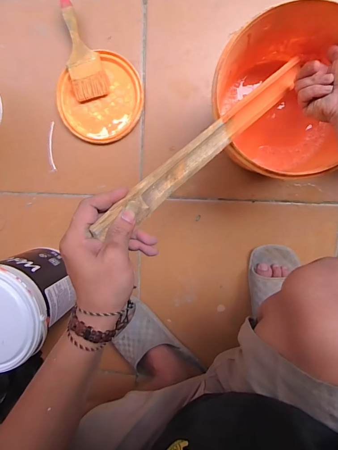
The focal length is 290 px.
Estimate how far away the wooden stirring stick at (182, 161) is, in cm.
36.1
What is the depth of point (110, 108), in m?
0.576
